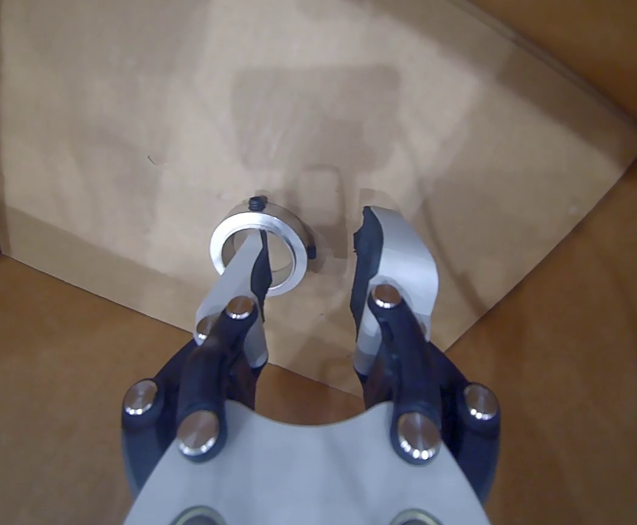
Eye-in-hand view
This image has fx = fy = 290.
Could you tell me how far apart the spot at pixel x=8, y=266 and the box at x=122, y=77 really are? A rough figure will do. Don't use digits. Fifteen centimetres
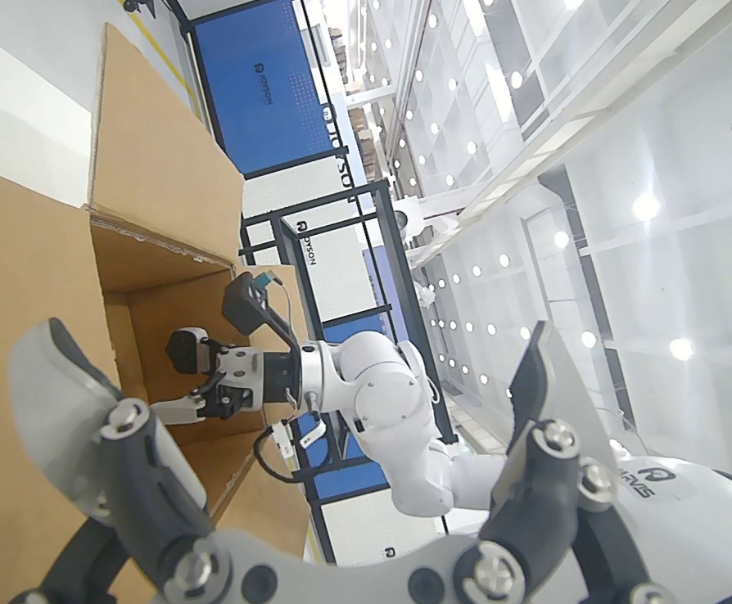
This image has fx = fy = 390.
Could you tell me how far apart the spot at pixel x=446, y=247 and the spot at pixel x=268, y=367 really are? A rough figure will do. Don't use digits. Six hundred sixty-five centimetres
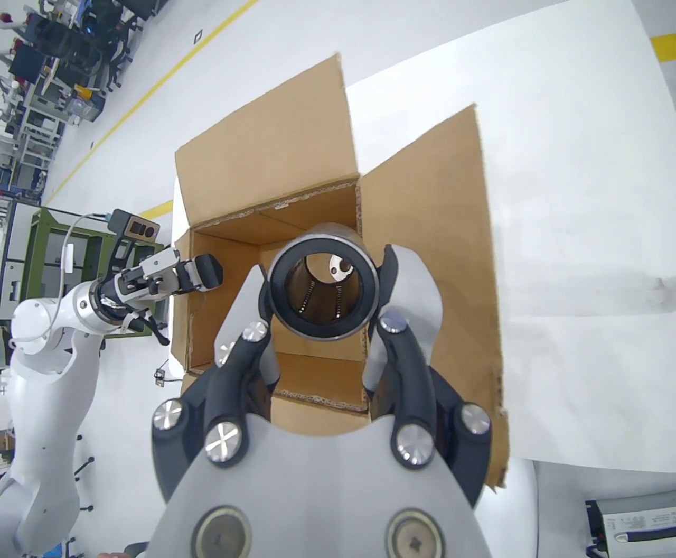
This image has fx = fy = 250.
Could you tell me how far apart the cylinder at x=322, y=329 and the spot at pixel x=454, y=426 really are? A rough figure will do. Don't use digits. Six centimetres
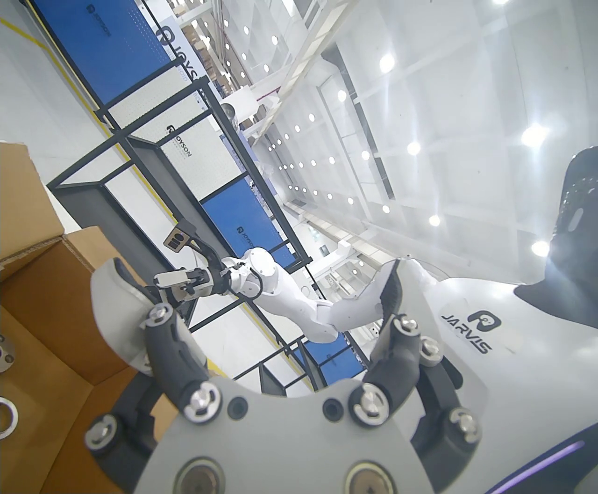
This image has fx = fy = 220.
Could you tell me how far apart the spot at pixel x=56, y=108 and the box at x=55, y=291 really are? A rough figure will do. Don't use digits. Two hundred fifty-two centimetres
